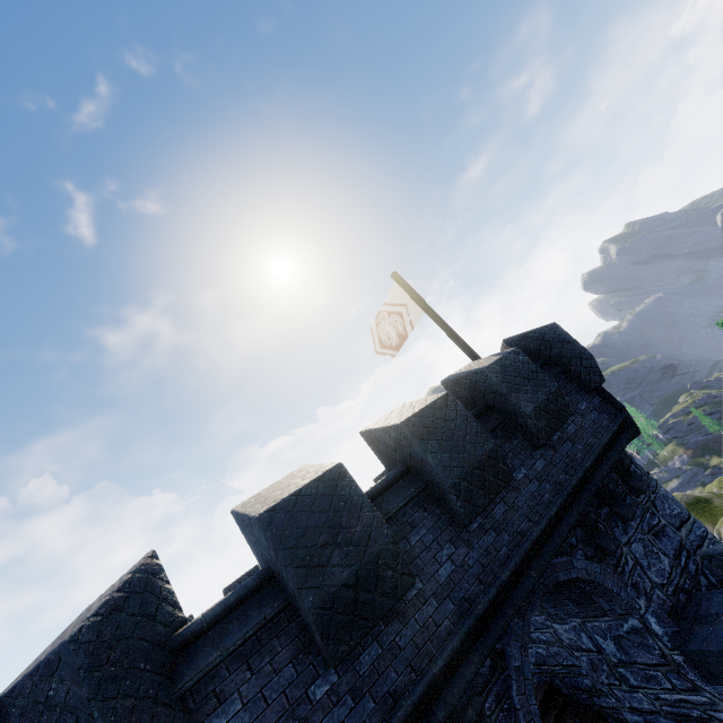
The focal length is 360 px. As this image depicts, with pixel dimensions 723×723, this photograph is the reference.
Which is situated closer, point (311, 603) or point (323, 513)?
point (311, 603)

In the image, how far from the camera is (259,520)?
4309 mm

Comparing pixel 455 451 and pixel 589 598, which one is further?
pixel 589 598

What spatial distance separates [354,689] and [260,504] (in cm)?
231

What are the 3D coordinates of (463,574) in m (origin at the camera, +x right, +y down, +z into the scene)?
(1.46, 3.05, 5.18)

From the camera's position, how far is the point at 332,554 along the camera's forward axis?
4.33 m

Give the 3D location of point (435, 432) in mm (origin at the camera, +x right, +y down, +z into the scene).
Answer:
(1207, 1151, 5895)

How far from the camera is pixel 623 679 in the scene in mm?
6820

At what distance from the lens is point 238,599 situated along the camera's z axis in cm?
423

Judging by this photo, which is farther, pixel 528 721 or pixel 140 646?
pixel 528 721

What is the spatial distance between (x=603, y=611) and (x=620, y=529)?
1.53m

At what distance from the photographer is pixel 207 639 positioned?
395 cm

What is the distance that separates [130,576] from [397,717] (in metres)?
3.33

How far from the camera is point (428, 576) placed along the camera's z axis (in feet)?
16.5

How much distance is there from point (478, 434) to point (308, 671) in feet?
13.1

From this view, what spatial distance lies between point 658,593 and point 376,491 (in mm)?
5642

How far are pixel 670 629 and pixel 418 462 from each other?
503cm

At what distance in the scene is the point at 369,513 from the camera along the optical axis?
187 inches

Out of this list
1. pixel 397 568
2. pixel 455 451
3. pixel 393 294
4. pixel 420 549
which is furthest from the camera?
pixel 393 294

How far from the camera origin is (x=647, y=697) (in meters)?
6.55

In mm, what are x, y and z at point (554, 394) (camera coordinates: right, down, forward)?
(3967, 686, 7445)

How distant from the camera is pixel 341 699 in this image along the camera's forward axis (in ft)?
13.0

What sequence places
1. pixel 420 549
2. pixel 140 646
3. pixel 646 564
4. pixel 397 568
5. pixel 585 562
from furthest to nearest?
pixel 646 564
pixel 585 562
pixel 420 549
pixel 397 568
pixel 140 646
